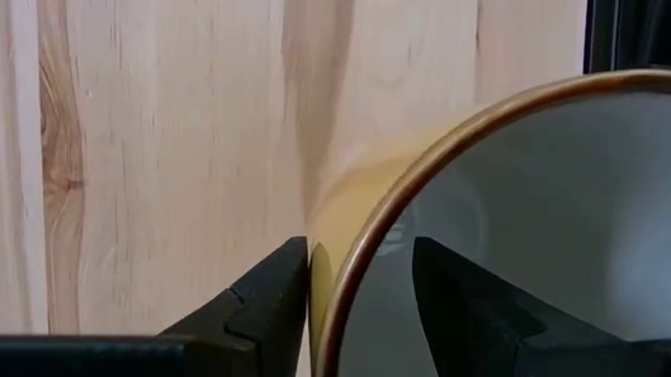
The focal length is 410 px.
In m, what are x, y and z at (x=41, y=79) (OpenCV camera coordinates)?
(-0.115, -0.043, 0.157)

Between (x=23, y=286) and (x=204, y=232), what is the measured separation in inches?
2.97

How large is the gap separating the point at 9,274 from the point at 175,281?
0.214 ft

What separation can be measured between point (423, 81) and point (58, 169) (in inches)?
6.04

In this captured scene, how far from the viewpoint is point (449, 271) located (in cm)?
8.4

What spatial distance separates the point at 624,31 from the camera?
0.602ft

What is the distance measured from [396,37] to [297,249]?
0.115 metres

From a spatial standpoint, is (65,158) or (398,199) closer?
(398,199)

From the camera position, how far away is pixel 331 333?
2.75 inches

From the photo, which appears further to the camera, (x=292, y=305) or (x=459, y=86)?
(x=459, y=86)

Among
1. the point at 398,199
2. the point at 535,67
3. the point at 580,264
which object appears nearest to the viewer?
the point at 398,199

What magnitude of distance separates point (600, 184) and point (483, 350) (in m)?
0.066

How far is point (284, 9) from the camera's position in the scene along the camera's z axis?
0.166 metres

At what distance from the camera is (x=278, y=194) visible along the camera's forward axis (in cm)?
17.3

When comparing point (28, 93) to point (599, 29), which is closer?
point (28, 93)

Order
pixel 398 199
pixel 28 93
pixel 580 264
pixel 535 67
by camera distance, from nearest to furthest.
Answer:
pixel 398 199
pixel 580 264
pixel 28 93
pixel 535 67

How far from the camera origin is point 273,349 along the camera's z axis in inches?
2.60

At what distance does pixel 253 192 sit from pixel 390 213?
11.3 cm

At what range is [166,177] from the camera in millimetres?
166

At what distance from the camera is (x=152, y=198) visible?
0.546ft

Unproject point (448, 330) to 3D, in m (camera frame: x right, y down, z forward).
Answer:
(0.023, 0.029, 0.084)

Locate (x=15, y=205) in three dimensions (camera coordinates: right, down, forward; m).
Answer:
(-0.127, 0.007, 0.160)

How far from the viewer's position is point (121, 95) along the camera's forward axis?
0.529 ft
